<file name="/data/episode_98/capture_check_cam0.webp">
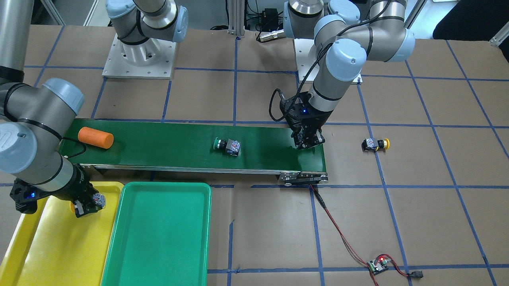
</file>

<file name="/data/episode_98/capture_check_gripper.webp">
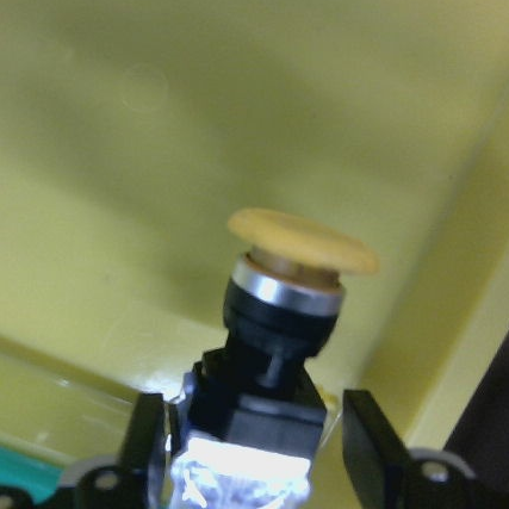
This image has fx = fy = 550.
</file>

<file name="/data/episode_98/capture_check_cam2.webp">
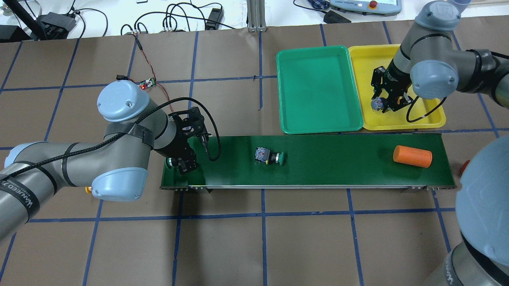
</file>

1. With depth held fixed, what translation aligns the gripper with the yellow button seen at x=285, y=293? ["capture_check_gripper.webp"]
0.7 centimetres to the right, then 4.2 centimetres up
